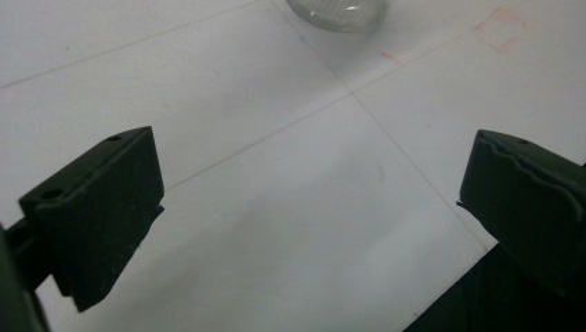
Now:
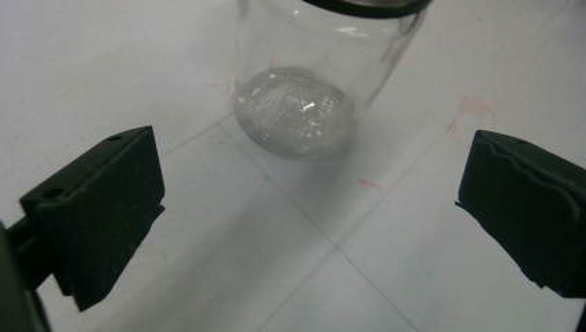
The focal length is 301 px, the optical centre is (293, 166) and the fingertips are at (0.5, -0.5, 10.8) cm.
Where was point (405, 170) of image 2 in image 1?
[424, 52]
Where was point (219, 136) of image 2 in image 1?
[268, 5]
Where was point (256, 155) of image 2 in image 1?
[296, 22]
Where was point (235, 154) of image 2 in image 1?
[279, 19]
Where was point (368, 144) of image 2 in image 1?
[394, 28]
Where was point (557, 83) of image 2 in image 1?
out of view
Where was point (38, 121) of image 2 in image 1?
out of view
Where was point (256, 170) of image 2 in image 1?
[294, 32]
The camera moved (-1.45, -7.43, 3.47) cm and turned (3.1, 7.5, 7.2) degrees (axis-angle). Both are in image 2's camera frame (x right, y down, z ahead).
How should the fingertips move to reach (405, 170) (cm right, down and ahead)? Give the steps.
Same point in image 1: (424, 52)
Lens distortion: small
Corrected for the turn = (424, 52) rotated by (-3.1, -7.5, -7.2) degrees = (364, 63)
Shift in y = 63 - 170 = -107 px
Pixels from centre = 63 - 166 = -103 px
Depth = (focal length · move down - pixels from centre · move ahead) / shift = (301 · (-7.43) - (-103) · 3.47) / (-107) = (-2236.43 - (-357.41)) / (-107) = -1879.02 / (-107) = 17.6 cm
Right of the camera = (x - centre x) · depth / focal length = (405 - 293) · 17.6 / 301 = 6.5 cm
Down from the camera = (y - centre y) · depth / focal length = (170 - 166) · 17.6 / 301 = 0.2 cm
From the fingertips = (right, down, depth) - fingertips = (6.5, 0.2, 17.6) - (0.5, -0.5, 10.8) = (6.0, 0.7, 6.8) cm
Is that point where the fingertips would close? no
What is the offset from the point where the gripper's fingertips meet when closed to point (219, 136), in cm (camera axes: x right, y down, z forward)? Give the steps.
Same point in image 1: (268, 5)
Lens distortion: small
Corrected for the turn = (268, 5) rotated by (-3.1, -7.5, -7.2) degrees = (210, 29)
Shift in y = 29 - 136 = -107 px
Pixels from centre = 29 - 166 = -137 px
Depth = (focal length · move down - pixels from centre · move ahead) / shift = (301 · (-7.43) - (-137) · 3.47) / (-107) = (-2236.43 - (-475.39)) / (-107) = -1761.04 / (-107) = 16.5 cm
Right of the camera = (x - centre x) · depth / focal length = (219 - 293) · 16.5 / 301 = -4.1 cm
Down from the camera = (y - centre y) · depth / focal length = (136 - 166) · 16.5 / 301 = -1.6 cm
From the fingertips = (right, down, depth) - fingertips = (-4.1, -1.6, 16.5) - (0.5, -0.5, 10.8) = (-4.6, -1.1, 5.7) cm
Is that point where the fingertips would close? no
